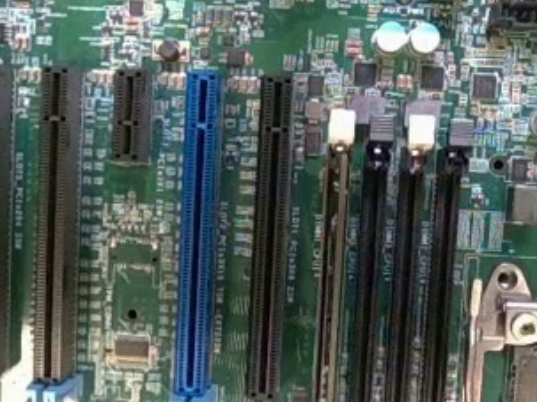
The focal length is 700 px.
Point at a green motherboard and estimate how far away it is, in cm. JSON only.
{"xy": [142, 280], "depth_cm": 20.2}
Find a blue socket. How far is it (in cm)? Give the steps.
Position in the image: (195, 229)
Edges: (191, 401), (205, 70)
Apparent span = sqrt((205 - 191)^2 + (401 - 70)^2) = 331 px
Actual span: about 9.1 cm
Distance from the camera = focal length * actual span / apparent span = 700 * 9.1 / 331 = 19.2 cm
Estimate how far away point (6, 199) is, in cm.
19.9
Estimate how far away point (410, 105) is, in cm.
19.0
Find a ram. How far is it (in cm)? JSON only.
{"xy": [334, 266], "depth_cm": 19.7}
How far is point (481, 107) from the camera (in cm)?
19.4
